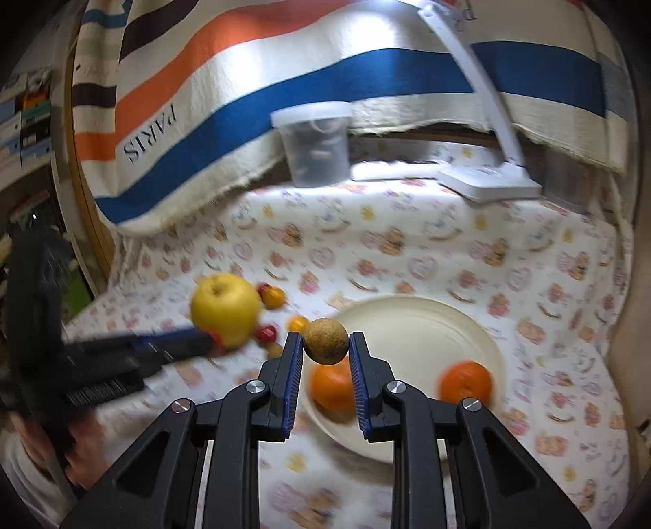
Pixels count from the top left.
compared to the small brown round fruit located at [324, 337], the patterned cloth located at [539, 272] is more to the right in this shot.
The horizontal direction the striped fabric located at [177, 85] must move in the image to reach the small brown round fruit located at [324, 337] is right.
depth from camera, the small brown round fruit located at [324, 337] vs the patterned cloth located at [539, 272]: closer
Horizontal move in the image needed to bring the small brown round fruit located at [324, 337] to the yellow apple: left.
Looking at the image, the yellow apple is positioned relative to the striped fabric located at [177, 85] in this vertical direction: down.
